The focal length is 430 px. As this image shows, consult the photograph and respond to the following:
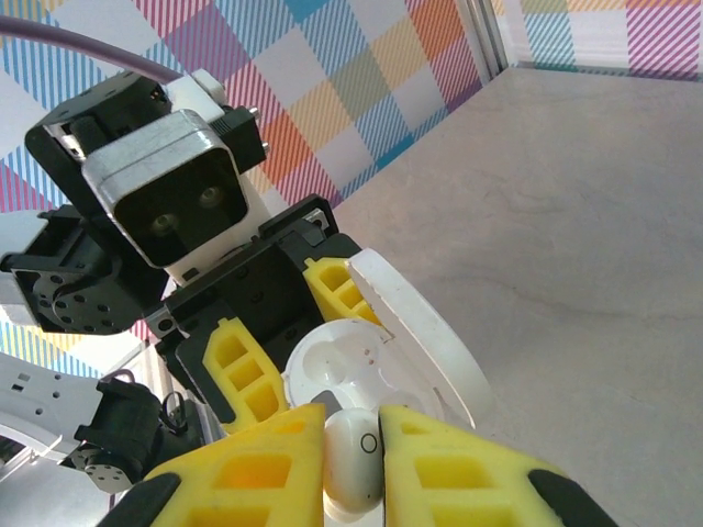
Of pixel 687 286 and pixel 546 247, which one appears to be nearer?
pixel 687 286

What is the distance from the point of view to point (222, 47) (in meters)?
0.609

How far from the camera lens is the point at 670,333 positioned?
344mm

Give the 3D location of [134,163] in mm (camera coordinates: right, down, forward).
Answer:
(-63, -30, 128)

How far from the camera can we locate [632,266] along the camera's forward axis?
0.398 m

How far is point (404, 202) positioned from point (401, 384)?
52.9cm

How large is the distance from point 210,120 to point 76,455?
37.3 cm

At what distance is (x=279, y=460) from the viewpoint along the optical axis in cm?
6.9

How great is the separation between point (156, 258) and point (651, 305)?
39.4cm

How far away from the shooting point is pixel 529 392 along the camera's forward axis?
0.369 metres

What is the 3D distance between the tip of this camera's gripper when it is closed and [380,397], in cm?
4.1

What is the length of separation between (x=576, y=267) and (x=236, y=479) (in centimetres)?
43.5

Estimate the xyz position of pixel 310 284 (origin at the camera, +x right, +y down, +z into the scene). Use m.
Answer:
(-0.014, 0.008, 0.169)

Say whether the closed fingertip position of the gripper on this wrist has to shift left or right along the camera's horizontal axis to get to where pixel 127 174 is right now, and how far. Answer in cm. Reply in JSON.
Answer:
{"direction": "left", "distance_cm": 6.6}

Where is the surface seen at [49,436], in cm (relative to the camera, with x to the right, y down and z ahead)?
(-25.3, 14.6, 36.5)

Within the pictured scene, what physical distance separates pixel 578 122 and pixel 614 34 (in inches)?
5.39

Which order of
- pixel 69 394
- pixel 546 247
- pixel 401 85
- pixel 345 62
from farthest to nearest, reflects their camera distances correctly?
pixel 401 85
pixel 345 62
pixel 546 247
pixel 69 394

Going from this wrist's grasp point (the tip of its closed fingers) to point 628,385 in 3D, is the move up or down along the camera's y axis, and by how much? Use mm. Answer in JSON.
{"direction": "down", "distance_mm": 59}

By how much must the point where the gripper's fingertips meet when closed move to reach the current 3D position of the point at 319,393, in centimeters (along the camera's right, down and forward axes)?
(-1.0, 0.6, 4.3)

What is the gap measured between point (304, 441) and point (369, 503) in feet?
0.059

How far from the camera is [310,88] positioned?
0.686m

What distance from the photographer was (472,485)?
0.068 metres

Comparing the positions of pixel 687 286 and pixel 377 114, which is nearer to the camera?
pixel 687 286

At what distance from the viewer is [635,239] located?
1.358ft

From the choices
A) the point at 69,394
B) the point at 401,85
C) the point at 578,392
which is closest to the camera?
the point at 578,392

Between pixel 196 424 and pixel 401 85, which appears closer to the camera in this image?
pixel 196 424

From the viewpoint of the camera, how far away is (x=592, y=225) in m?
0.449
